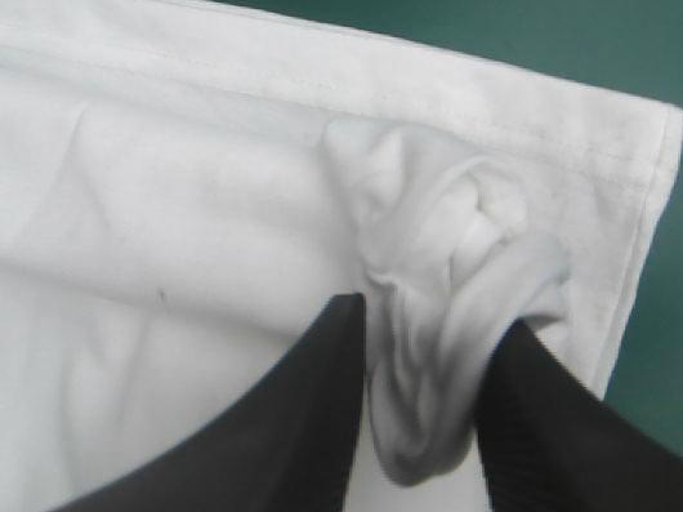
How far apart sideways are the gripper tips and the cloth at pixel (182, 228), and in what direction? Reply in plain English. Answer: From here, 6.5 centimeters to the left.
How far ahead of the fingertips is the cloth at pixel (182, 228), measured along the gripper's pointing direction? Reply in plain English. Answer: About 5.8 centimeters along the axis.
